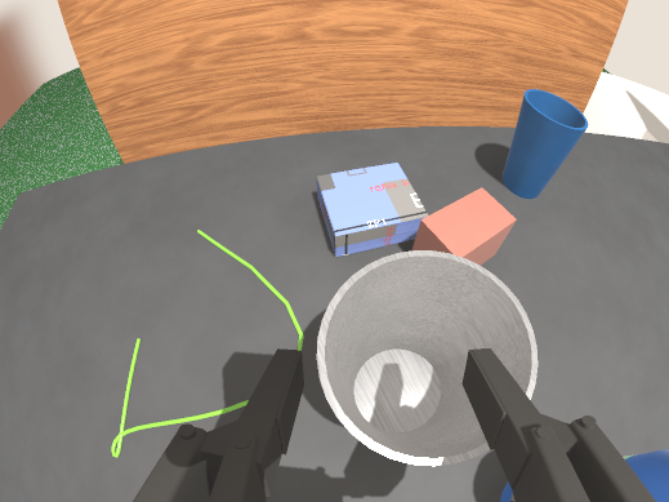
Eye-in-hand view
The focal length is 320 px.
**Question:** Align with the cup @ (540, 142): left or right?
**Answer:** Right

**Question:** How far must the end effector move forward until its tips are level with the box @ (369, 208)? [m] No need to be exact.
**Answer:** 0.15 m

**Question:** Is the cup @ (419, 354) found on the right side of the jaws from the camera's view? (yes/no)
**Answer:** Yes

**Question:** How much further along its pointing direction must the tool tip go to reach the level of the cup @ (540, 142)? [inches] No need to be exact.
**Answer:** 6 in

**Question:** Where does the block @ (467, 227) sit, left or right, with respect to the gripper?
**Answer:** Right

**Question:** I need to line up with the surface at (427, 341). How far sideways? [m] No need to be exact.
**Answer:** Right: 0.03 m

